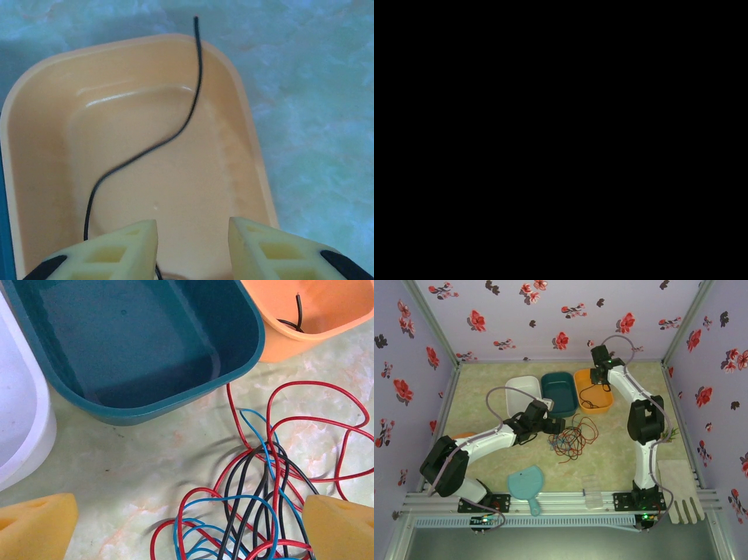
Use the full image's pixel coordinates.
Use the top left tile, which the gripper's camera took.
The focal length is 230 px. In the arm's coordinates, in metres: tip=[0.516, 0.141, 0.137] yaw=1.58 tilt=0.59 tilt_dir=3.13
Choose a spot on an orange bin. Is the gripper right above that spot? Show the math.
Orange bin: at (52, 116)
Going straight down, the gripper lands at: (190, 200)
Offset right in the image ≈ -0.109 m
Offset up in the image ≈ 0.071 m
Image right, in the arm's axes = (cos(yaw), sin(yaw)) = (cos(1.58), sin(1.58)) = (-0.009, 1.000)
Image up, in the arm's axes = (-sin(yaw), cos(yaw)) = (-1.000, -0.009)
Move = offset right * image right + offset up * image up = -0.109 * (-0.009, 1.000) + 0.071 * (-1.000, -0.009) = (-0.070, -0.110) m
New position = tip + move = (0.516, 0.141) + (-0.070, -0.110) = (0.446, 0.031) m
Distance to move = sqrt((-0.070)^2 + (-0.110)^2) = 0.130 m
Lined up (within 0.02 m)? 0.130 >= 0.02, so no
